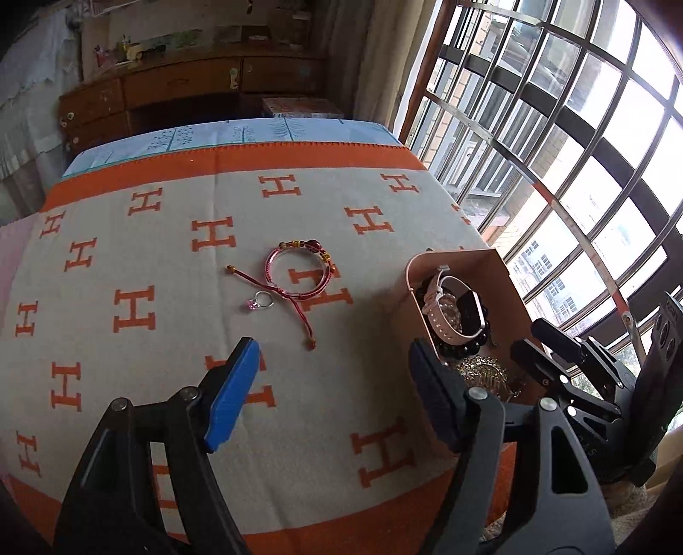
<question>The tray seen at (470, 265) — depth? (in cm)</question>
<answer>26.5</answer>
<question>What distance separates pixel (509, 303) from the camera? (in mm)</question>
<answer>237</answer>
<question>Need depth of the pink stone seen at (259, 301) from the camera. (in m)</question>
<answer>0.224</answer>
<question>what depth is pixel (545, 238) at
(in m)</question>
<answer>0.507</answer>
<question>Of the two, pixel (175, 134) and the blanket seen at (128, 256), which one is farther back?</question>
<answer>pixel (175, 134)</answer>
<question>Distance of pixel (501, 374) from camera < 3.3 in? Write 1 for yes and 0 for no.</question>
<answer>0</answer>
